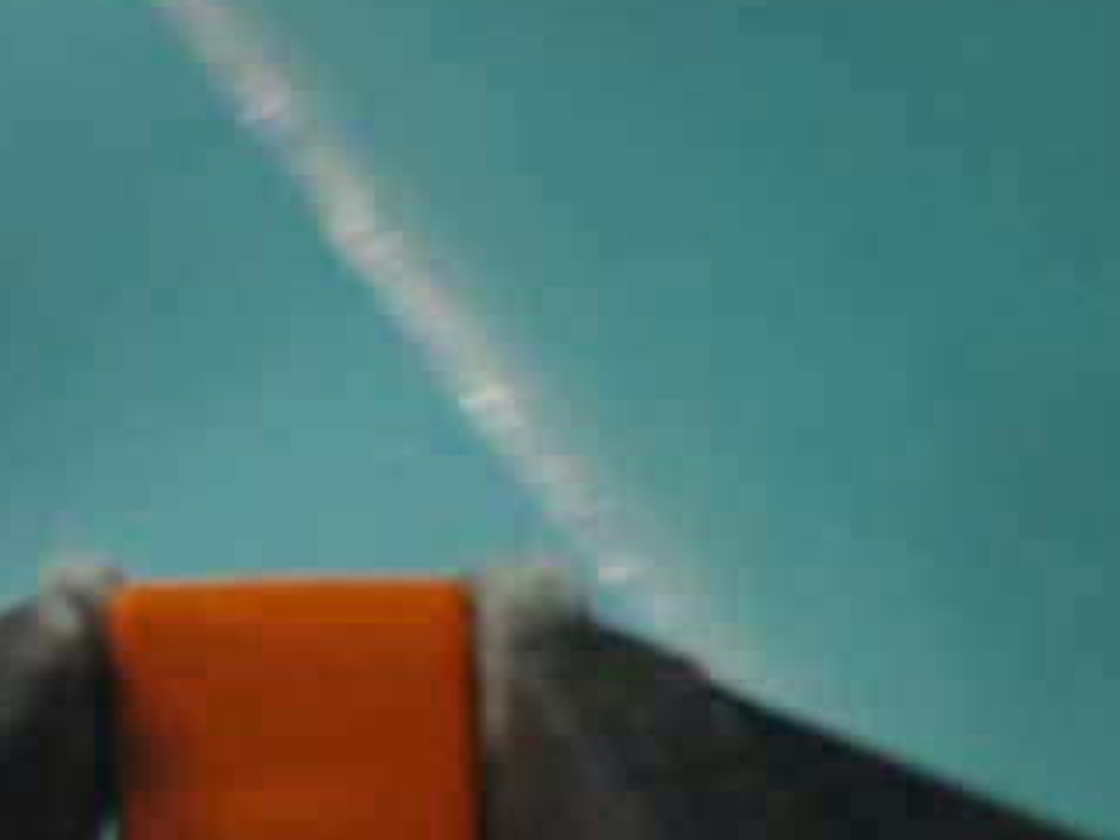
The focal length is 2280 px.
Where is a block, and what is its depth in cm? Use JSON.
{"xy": [288, 761], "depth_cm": 15.0}
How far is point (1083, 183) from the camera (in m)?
0.301
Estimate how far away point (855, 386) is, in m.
0.307
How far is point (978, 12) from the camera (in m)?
0.303
